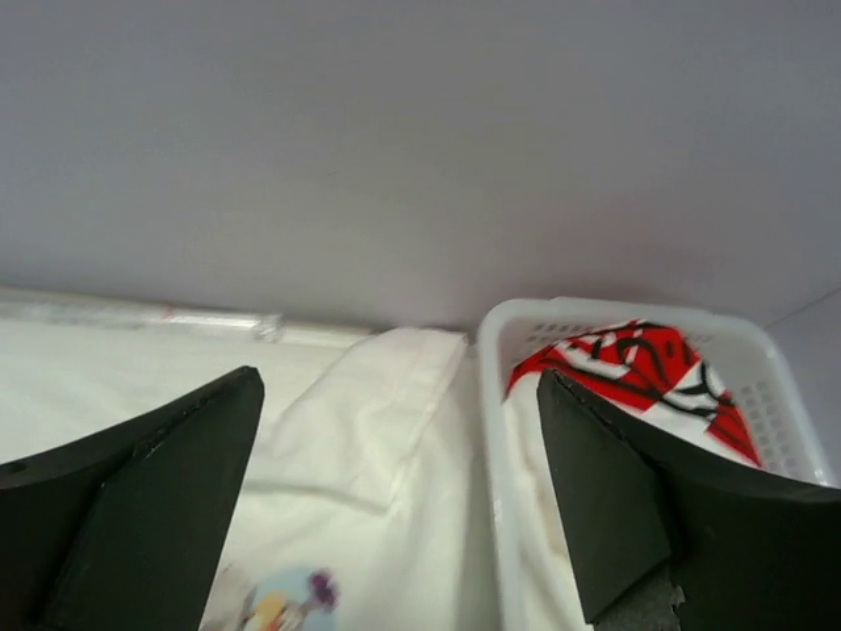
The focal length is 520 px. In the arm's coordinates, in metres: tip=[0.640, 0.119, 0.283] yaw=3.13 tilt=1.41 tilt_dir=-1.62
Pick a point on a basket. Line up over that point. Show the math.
Basket: pixel (752, 367)
Where the gripper would land: (324, 518)
Offset right in the picture ≈ 0.332 m
Offset up in the picture ≈ 0.118 m
Picture right, in the arm's axes = (cos(yaw), sin(yaw)) = (cos(3.13), sin(3.13)) = (-1.000, 0.012)
Picture up, in the arm's axes = (-sin(yaw), cos(yaw)) = (-0.012, -1.000)
Move = offset right × picture right + offset up × picture up = 0.332 × (-1.000, 0.012) + 0.118 × (-0.012, -1.000) = (-0.333, -0.114) m
Target = tip + move = (0.640, 0.119) + (-0.333, -0.114) = (0.307, 0.005) m
Distance to move = √((-0.333)² + (-0.114)²) = 0.352 m
Lined up already (within 0.02 m)? 0.352 ≥ 0.02, so no
